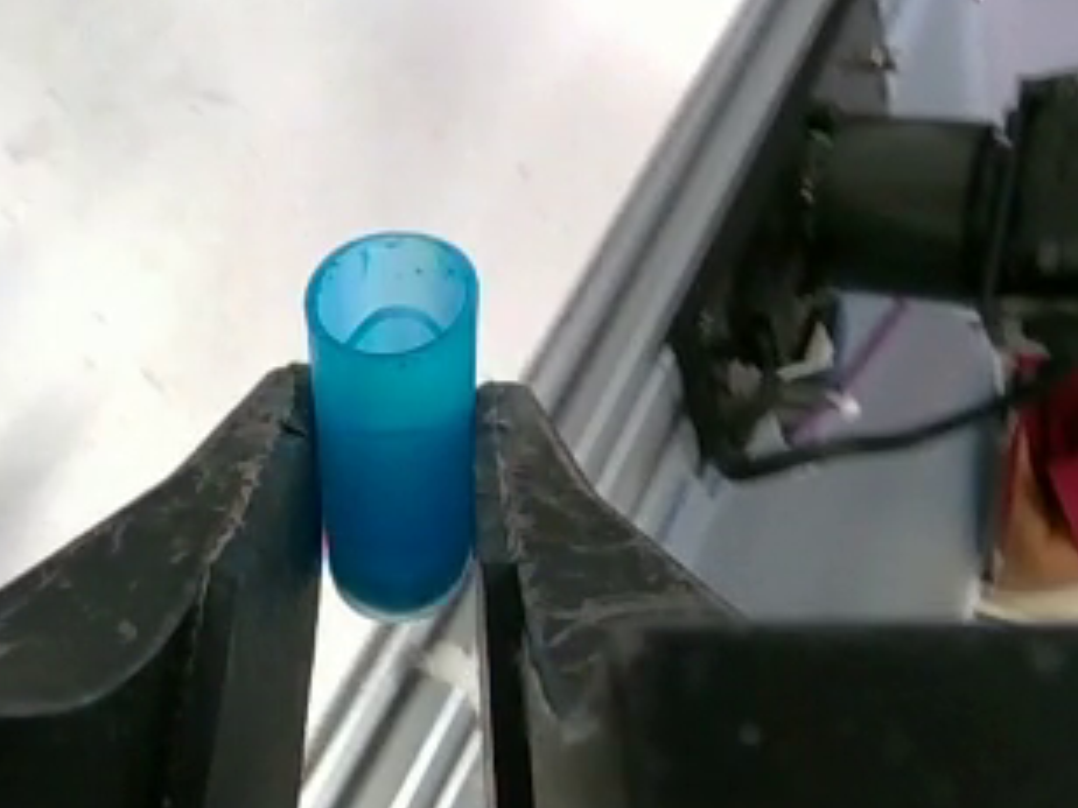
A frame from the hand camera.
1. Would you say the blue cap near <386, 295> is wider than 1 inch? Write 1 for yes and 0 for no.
0
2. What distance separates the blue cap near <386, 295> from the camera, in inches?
5.4
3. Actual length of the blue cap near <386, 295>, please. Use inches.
1.5
